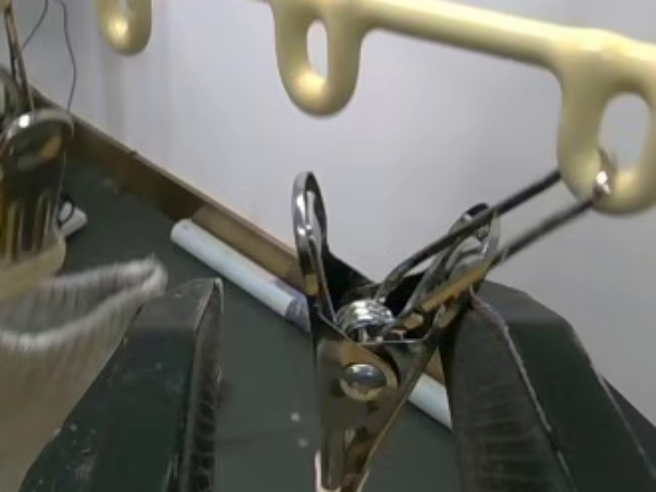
The spot at (250, 257) is at a depth of one hundred thirty-four centimetres.
The z-distance from the camera to the spot at (138, 397) is seven centimetres.
The camera is separated from the spot at (615, 465) by seven centimetres.
